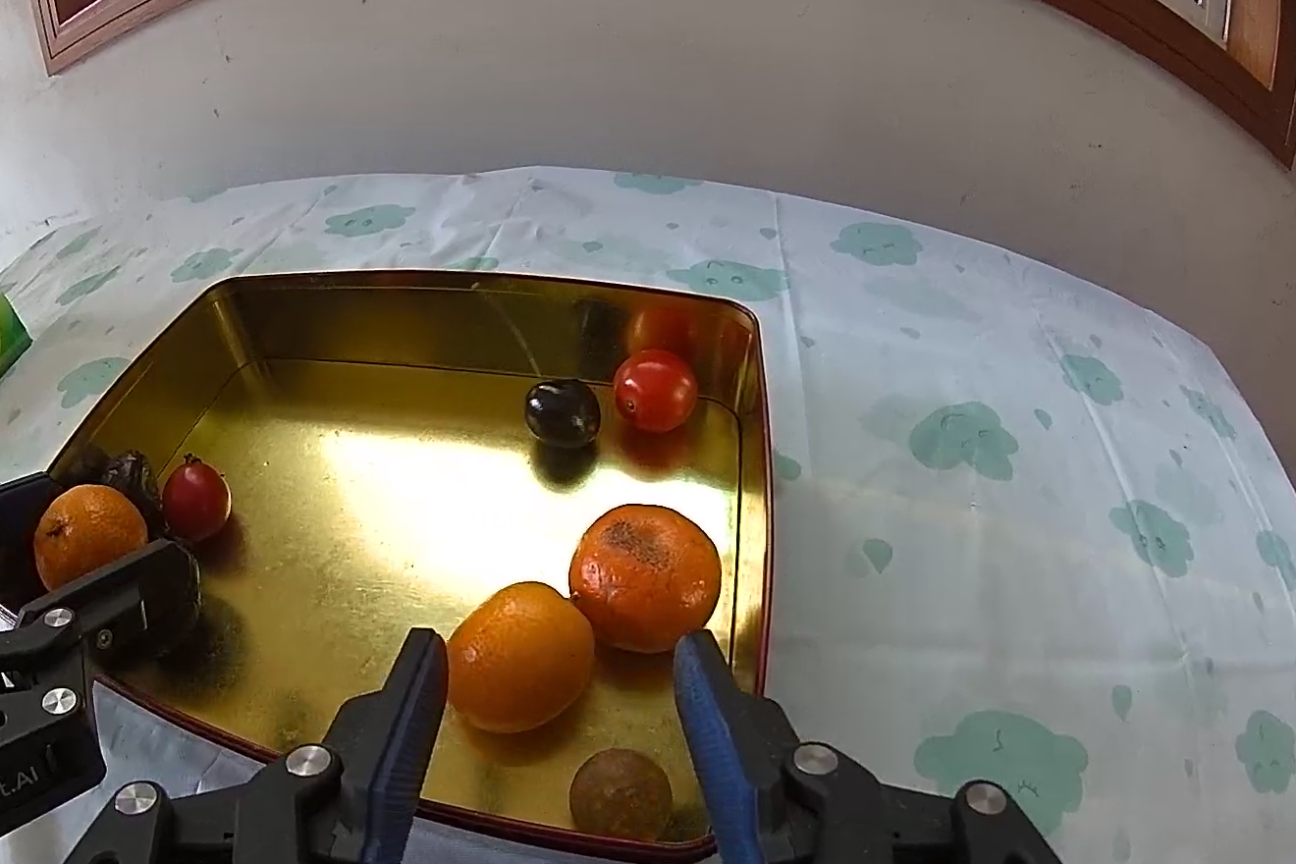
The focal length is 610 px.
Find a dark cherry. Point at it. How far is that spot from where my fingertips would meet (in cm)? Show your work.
Where the fingertips would meet: at (564, 658), depth ≈ 12.9 cm
Dark cherry: at (560, 406), depth ≈ 21.1 cm
Ahead = object depth − fingertip depth = 21.1 − 12.9 = 8.2 cm
Right of the fingertips ≈ -0.1 cm
Down from the fingertips ≈ -6.6 cm
Straight-line distance = √(ahead² + right² + down²) = √(8.2² + (-0.1)² + (-6.6)²) = 10.5 cm
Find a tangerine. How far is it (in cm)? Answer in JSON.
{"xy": [521, 655], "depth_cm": 13.9}
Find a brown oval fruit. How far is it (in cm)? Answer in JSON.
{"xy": [620, 792], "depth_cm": 12.4}
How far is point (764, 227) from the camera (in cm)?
34.2
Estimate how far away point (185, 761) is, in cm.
14.7
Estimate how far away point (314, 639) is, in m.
0.177
